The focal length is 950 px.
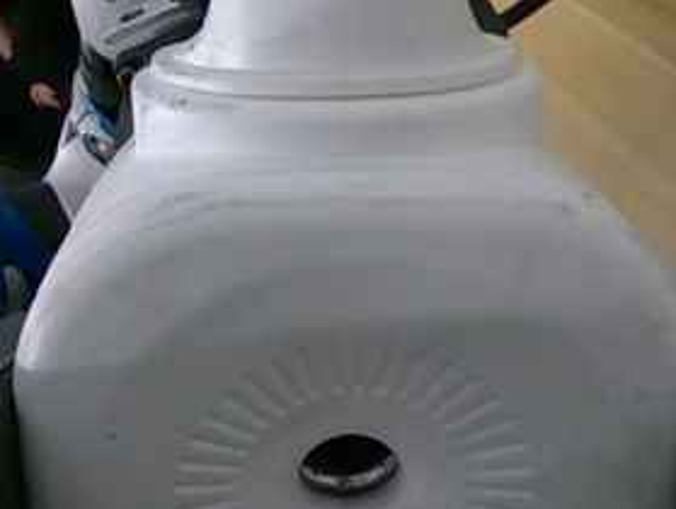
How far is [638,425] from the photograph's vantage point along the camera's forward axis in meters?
0.078

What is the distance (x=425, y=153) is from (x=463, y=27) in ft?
0.042

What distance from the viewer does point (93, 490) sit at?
0.253 feet

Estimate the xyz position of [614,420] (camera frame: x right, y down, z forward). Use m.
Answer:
(0.022, 0.013, 0.078)

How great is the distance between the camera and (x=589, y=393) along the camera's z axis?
77 millimetres

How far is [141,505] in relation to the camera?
78 millimetres

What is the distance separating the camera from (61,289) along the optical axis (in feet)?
0.239

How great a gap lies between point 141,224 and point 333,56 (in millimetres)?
21

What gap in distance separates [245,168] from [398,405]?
0.023 m

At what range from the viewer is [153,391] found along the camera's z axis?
74 millimetres

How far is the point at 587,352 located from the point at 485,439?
11 mm

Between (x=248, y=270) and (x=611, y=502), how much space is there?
0.037 meters

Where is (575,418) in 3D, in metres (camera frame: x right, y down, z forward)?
(0.019, 0.013, 0.078)

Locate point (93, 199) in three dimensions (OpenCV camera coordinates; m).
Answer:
(-0.022, -0.005, 0.083)

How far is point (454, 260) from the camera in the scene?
0.238 ft

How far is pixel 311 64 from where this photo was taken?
0.076 m

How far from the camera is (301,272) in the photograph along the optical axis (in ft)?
0.235
